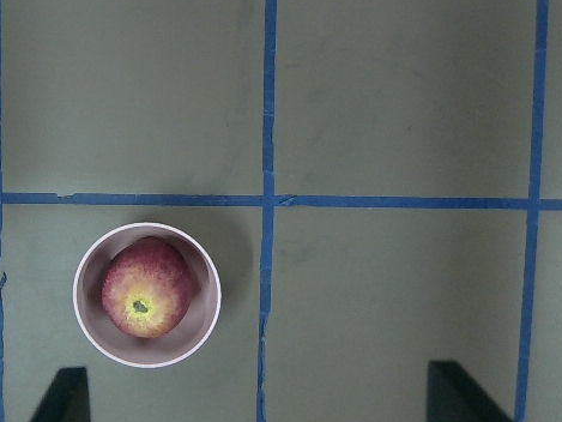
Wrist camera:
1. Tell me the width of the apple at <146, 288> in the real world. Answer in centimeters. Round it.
Approx. 8 centimeters
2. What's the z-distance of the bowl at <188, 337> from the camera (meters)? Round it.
Approx. 0.48 meters
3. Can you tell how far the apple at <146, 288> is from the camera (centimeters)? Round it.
Approx. 43 centimeters
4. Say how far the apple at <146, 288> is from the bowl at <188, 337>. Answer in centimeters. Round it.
Approx. 7 centimeters
